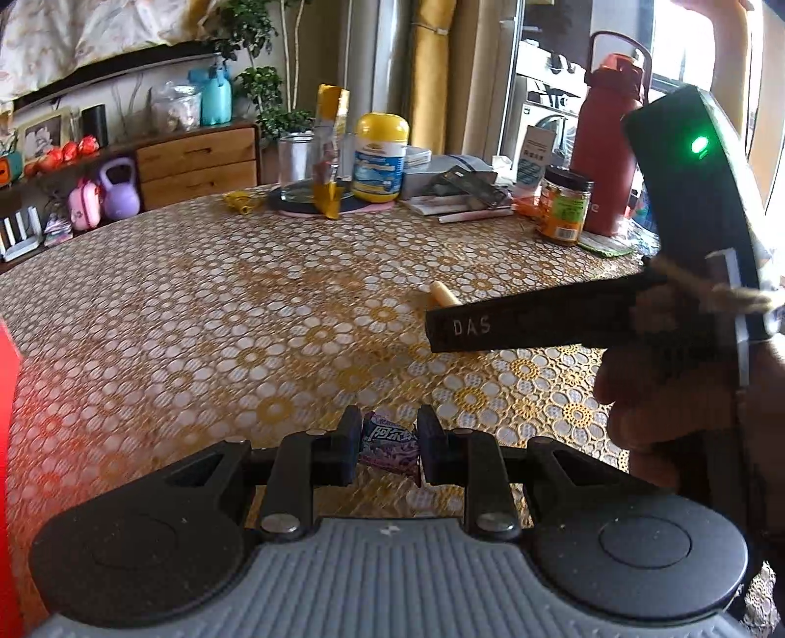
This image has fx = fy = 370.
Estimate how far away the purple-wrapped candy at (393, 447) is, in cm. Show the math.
True span ≈ 1.9 cm
Edge pixels: (384, 471), (402, 426)
Span in the image = √((402 − 384)² + (471 − 426)²) = 48 px
Depth = focal length × true span ÷ span in the image = 370 × 1.9 ÷ 48 = 14.6 cm
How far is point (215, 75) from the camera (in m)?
1.098
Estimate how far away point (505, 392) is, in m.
0.204
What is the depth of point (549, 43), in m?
1.230
